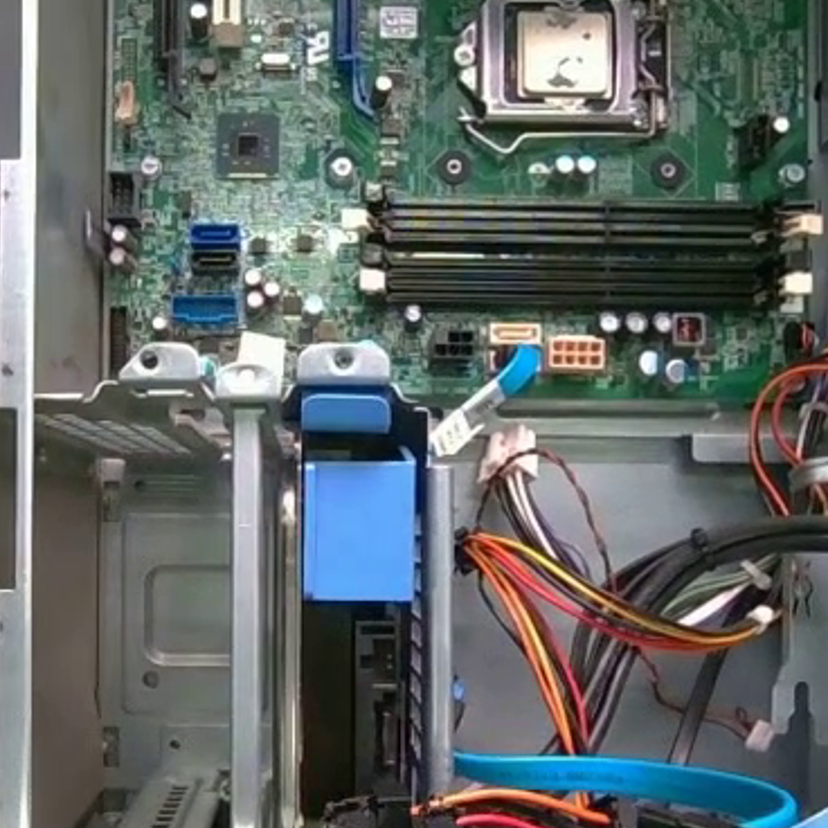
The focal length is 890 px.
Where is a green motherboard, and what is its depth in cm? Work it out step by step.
Pixel: (442, 163)
Opposite edges: (111, 182), (804, 182)
Span in pixels = 804 - 111 = 693 px
Actual span ~ 23.9 cm
Distance = focal length * actual span / span in pixels = 890 * 23.9 / 693 = 30.7 cm
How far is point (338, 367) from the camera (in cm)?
16.5
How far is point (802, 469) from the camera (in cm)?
28.3
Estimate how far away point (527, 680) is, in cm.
31.5
